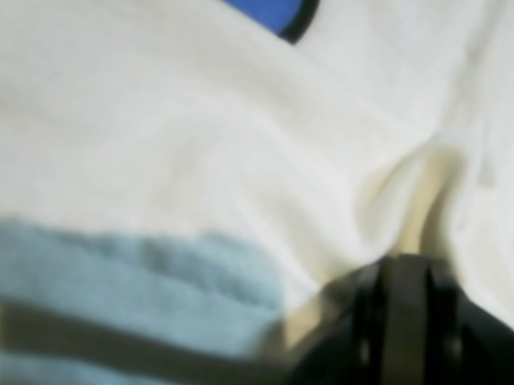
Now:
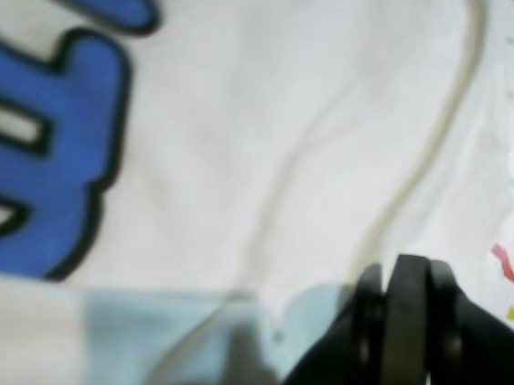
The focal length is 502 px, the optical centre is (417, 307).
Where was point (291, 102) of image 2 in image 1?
out of view
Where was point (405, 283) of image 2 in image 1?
on the gripper
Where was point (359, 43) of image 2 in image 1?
out of view
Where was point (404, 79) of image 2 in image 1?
out of view
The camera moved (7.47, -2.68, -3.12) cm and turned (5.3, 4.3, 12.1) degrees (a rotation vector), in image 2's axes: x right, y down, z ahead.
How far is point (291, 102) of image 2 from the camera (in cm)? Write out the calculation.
Same point in image 1: out of view, so can't triangulate
Depth ≈ 18.1 cm
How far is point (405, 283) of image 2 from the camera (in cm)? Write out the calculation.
Same point in image 1: it moves with the camera, so can't triangulate
Depth ≈ 10.2 cm
